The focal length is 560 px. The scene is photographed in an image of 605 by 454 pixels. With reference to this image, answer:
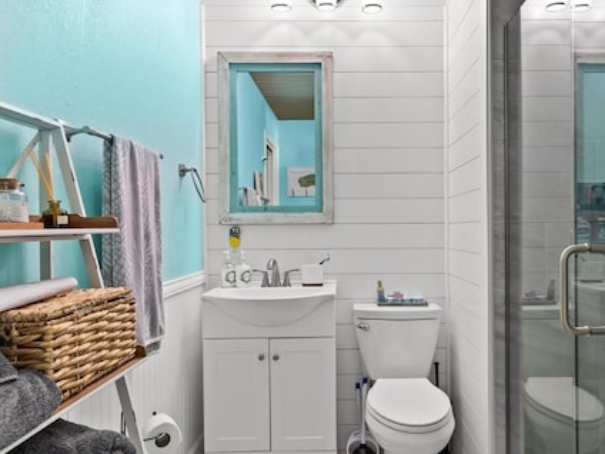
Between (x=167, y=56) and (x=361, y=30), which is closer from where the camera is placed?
(x=167, y=56)

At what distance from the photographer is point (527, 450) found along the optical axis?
1980mm

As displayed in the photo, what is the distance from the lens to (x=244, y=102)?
3.03 metres

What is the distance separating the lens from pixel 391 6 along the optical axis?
9.56 ft

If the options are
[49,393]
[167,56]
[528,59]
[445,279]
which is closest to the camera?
[49,393]

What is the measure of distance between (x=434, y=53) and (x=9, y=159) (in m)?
2.24

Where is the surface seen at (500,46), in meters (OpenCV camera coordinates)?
(0.75, -0.69, 2.06)

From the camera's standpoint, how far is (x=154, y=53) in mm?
2201

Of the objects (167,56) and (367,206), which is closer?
(167,56)

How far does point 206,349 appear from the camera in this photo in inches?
101

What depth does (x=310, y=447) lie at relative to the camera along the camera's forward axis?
255 centimetres

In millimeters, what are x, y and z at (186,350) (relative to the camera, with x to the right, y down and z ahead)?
(-535, 572, 2648)

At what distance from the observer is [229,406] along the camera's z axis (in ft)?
8.42

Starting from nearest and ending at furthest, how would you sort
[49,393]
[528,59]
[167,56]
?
1. [49,393]
2. [528,59]
3. [167,56]

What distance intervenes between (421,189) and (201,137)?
119cm

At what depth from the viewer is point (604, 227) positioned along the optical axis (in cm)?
140

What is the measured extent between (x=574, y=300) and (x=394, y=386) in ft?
3.48

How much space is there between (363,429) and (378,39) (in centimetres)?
199

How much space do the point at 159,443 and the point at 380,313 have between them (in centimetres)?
117

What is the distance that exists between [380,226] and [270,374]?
0.97 metres

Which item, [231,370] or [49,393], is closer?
[49,393]

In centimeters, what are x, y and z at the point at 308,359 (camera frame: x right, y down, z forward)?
(3, 60, 254)

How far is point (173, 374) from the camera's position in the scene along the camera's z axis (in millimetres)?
2433
